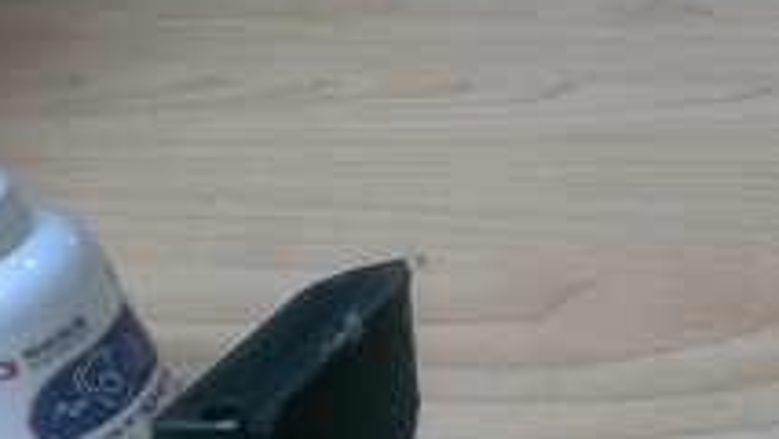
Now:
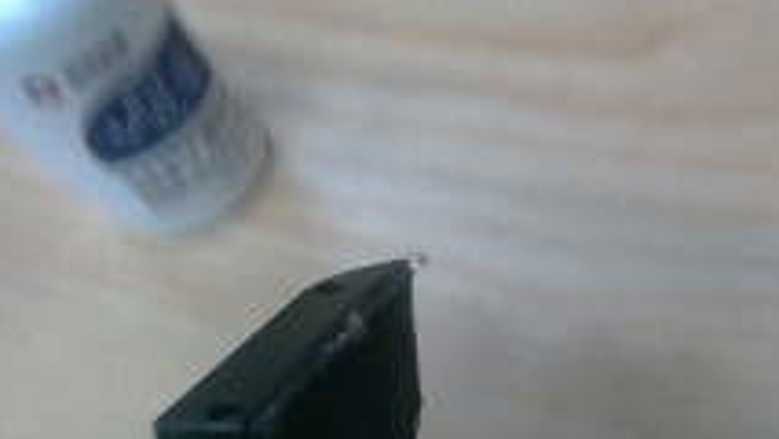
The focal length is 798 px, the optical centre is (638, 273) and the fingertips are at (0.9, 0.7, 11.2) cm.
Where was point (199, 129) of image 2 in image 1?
[140, 411]
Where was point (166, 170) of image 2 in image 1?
out of view
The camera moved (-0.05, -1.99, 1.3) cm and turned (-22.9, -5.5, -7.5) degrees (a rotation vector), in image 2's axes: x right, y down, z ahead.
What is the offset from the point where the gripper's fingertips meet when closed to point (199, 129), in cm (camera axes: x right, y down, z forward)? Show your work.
Same point in image 1: (140, 411)
Lens distortion: small
Without the rotation = (140, 411) rotated by (22.9, 5.5, 7.5) degrees = (237, 29)
Shift in y = 29 - 129 = -100 px
Pixels from centre = 29 - 273 = -244 px
Depth = (focal length * move down - pixels from centre * move ahead) / shift = (798 * (-1.99) - (-244) * 1.3) / (-100) = (-1588.02 - (-317.2)) / (-100) = -1270.82 / (-100) = 12.7 cm
Right of the camera = (x - centre x) * depth / focal length = (199 - 638) * 12.7 / 798 = -7.0 cm
Down from the camera = (y - centre y) * depth / focal length = (129 - 273) * 12.7 / 798 = -2.3 cm
Offset = (right, down, depth) - fingertips = (-7.0, -2.3, 12.7) - (0.9, 0.7, 11.2) = (-7.9, -3.0, 1.5) cm
Between the fingers? no
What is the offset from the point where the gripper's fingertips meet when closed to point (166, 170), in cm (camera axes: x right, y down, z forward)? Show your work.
Same point in image 1: out of view, so can't triangulate
Estimated depth ≈ 12.7 cm
Right of the camera = (x - centre x) * depth / focal length = (166 - 638) * 12.7 / 798 = -7.5 cm
Down from the camera = (y - centre y) * depth / focal length = (170 - 273) * 12.7 / 798 = -1.6 cm
Offset = (right, down, depth) - fingertips = (-7.5, -1.6, 12.7) - (0.9, 0.7, 11.2) = (-8.4, -2.3, 1.5) cm
Between the fingers? no
